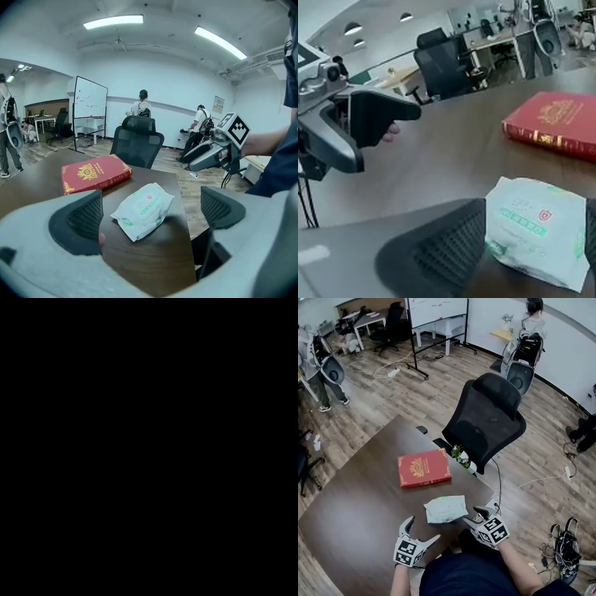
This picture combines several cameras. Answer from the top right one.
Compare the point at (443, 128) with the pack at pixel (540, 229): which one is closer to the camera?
Of the point at (443, 128) and the pack at pixel (540, 229), the shallower in depth is the pack at pixel (540, 229).

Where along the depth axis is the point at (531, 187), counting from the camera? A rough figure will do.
The distance between the lens and the point at (531, 187) is 0.3m.

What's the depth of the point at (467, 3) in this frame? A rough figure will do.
The point at (467, 3) is at a depth of 3.7m.

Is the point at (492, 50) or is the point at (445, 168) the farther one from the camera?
Of the pair the point at (492, 50) and the point at (445, 168), the one farther out is the point at (492, 50).

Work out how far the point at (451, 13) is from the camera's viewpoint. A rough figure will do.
The camera sees the point at (451, 13) at a depth of 4.0m.

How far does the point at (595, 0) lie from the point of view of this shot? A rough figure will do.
The point at (595, 0) has a depth from the camera of 2.9m.

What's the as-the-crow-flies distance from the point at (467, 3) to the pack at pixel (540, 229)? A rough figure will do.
The pack at pixel (540, 229) lies at a distance from the point at (467, 3) of about 4.8m.

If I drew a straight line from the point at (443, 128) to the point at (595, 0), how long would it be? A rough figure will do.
The point at (443, 128) and the point at (595, 0) are 5.4m apart.

